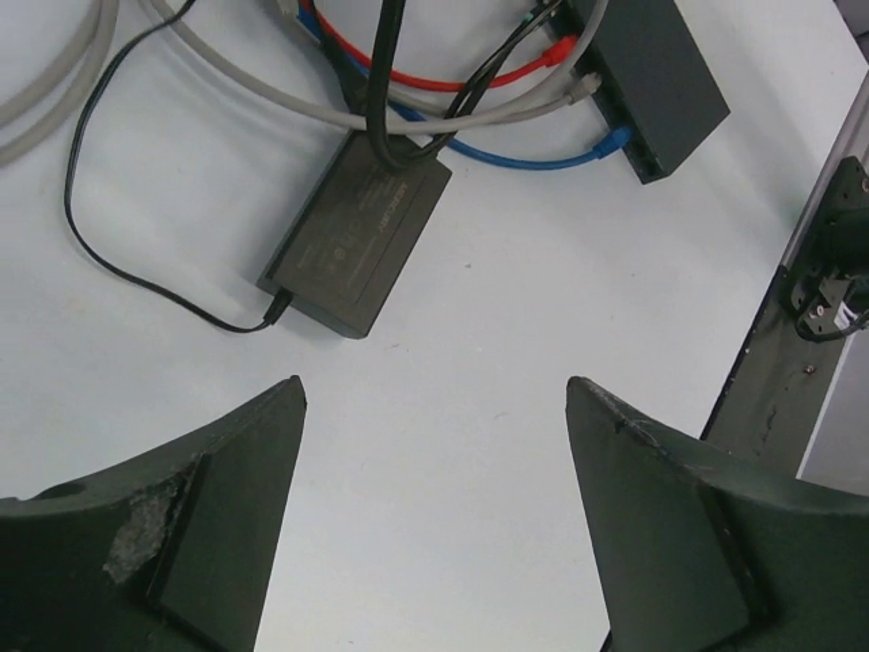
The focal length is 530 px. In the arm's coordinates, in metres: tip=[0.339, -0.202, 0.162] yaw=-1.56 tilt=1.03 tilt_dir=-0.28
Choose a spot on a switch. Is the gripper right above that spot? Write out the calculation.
Switch: at (666, 82)
Going straight down, the gripper lands at: (313, 373)
Offset right in the image ≈ 0.256 m
Offset up in the image ≈ 0.216 m
Image right, in the arm's axes = (cos(yaw), sin(yaw)) = (cos(-1.56), sin(-1.56)) = (0.011, -1.000)
Image up, in the arm's axes = (-sin(yaw), cos(yaw)) = (1.000, 0.011)
Move = offset right × image right + offset up × image up = 0.256 × (0.011, -1.000) + 0.216 × (1.000, 0.011) = (0.219, -0.254) m
Goal = tip + move = (0.339, -0.202) + (0.219, -0.254) = (0.558, -0.456) m
Distance to move = √(0.219² + (-0.254)²) = 0.335 m
Lined up (within 0.02 m)? 0.335 ≥ 0.02, so no
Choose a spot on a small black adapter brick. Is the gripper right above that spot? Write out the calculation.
Small black adapter brick: at (356, 235)
Going straight down, the gripper lands at: (313, 373)
Offset right in the image ≈ 0.013 m
Offset up in the image ≈ 0.071 m
Image right, in the arm's axes = (cos(yaw), sin(yaw)) = (cos(-1.56), sin(-1.56)) = (0.011, -1.000)
Image up, in the arm's axes = (-sin(yaw), cos(yaw)) = (1.000, 0.011)
Move = offset right × image right + offset up × image up = 0.013 × (0.011, -1.000) + 0.071 × (1.000, 0.011) = (0.071, -0.012) m
Goal = tip + move = (0.339, -0.202) + (0.071, -0.012) = (0.410, -0.214) m
Distance to move = √(0.071² + (-0.012)²) = 0.072 m
Lined up (within 0.02 m)? 0.072 ≥ 0.02, so no
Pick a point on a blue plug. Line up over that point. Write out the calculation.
Blue plug: at (614, 136)
Going straight down, the gripper lands at: (313, 373)
Offset right in the image ≈ 0.211 m
Offset up in the image ≈ 0.169 m
Image right, in the arm's axes = (cos(yaw), sin(yaw)) = (cos(-1.56), sin(-1.56)) = (0.011, -1.000)
Image up, in the arm's axes = (-sin(yaw), cos(yaw)) = (1.000, 0.011)
Move = offset right × image right + offset up × image up = 0.211 × (0.011, -1.000) + 0.169 × (1.000, 0.011) = (0.171, -0.209) m
Goal = tip + move = (0.339, -0.202) + (0.171, -0.209) = (0.510, -0.411) m
Distance to move = √(0.171² + (-0.209)²) = 0.270 m
Already lined up (within 0.02 m)? 0.270 ≥ 0.02, so no
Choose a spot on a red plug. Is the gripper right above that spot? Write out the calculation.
Red plug: at (550, 56)
Going straight down, the gripper lands at: (313, 373)
Offset right in the image ≈ 0.153 m
Offset up in the image ≈ 0.213 m
Image right, in the arm's axes = (cos(yaw), sin(yaw)) = (cos(-1.56), sin(-1.56)) = (0.011, -1.000)
Image up, in the arm's axes = (-sin(yaw), cos(yaw)) = (1.000, 0.011)
Move = offset right × image right + offset up × image up = 0.153 × (0.011, -1.000) + 0.213 × (1.000, 0.011) = (0.215, -0.151) m
Goal = tip + move = (0.339, -0.202) + (0.215, -0.151) = (0.554, -0.353) m
Distance to move = √(0.215² + (-0.151)²) = 0.263 m
Lined up (within 0.02 m)? 0.263 ≥ 0.02, so no
